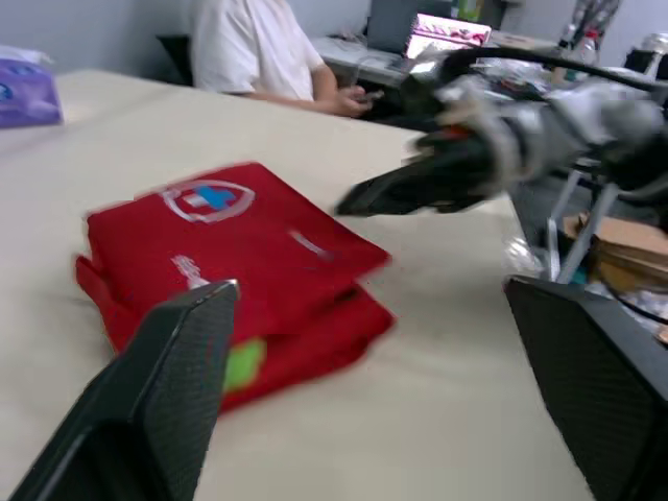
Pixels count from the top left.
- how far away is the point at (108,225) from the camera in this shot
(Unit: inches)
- 10.7 inches
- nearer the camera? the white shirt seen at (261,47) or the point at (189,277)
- The point at (189,277)
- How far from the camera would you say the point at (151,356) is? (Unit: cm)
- 6.4 centimeters
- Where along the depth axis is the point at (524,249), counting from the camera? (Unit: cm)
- 41.8 centimeters
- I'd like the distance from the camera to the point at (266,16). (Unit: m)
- 0.962 meters
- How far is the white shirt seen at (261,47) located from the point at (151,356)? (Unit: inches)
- 40.7 inches
